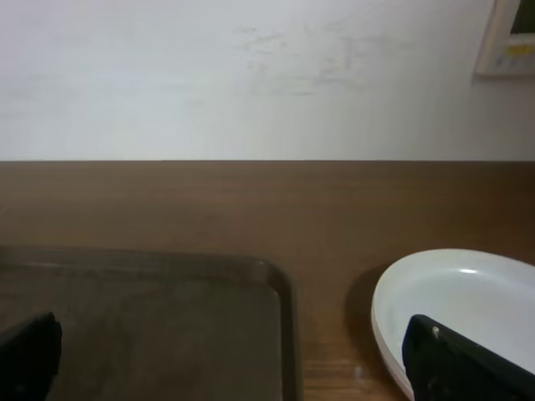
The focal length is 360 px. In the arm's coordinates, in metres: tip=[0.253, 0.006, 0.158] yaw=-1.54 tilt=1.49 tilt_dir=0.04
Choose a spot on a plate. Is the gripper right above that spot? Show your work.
Plate: at (516, 310)
Going straight down, the gripper lands: below the image
Error right in the image: about 0.241 m
Error up in the image: about 0.160 m
Image right, in the arm's axes = (cos(yaw), sin(yaw)) = (cos(-1.54), sin(-1.54)) = (0.031, -1.000)
Image up, in the arm's axes = (-sin(yaw), cos(yaw)) = (1.000, 0.031)
Move = error right * image right + error up * image up = 0.241 * (0.031, -1.000) + 0.160 * (1.000, 0.031) = (0.167, -0.236) m
New position = tip + move = (0.253, 0.006) + (0.167, -0.236) = (0.420, -0.230) m
Length of the move = sqrt(0.167^2 + (-0.236)^2) = 0.289 m
Lined up (within 0.02 m)? 0.289 >= 0.02, so no
